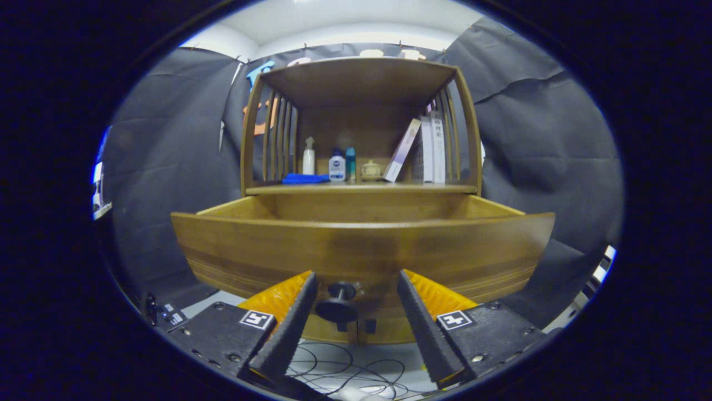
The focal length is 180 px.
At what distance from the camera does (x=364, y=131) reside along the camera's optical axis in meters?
0.655

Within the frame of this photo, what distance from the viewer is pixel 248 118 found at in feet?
1.077

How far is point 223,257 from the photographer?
14.9cm

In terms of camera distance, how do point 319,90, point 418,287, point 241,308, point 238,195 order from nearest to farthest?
1. point 241,308
2. point 418,287
3. point 319,90
4. point 238,195

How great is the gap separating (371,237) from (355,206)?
10.01 inches

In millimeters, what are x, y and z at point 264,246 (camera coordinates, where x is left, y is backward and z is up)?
(88, -142, -45)

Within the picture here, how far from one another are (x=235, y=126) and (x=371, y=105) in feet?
3.233

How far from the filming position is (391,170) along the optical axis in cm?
52.0

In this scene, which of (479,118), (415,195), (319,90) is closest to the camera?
(415,195)

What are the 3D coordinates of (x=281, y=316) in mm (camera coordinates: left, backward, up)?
(44, -72, -73)

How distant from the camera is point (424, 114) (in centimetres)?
61.4

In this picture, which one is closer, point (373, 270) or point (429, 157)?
point (373, 270)

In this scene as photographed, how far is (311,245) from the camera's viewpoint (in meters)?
0.139

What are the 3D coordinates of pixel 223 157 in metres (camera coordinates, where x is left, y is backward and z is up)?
(0.971, -0.947, 0.366)

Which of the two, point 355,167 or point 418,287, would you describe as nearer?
point 418,287

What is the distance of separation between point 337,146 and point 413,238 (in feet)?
2.044

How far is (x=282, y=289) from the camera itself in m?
0.104

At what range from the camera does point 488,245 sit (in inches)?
5.34

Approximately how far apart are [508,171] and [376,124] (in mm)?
705

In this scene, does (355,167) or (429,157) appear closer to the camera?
(429,157)

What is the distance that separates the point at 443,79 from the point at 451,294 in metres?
0.597

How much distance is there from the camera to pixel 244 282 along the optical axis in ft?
0.515

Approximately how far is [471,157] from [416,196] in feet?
0.554
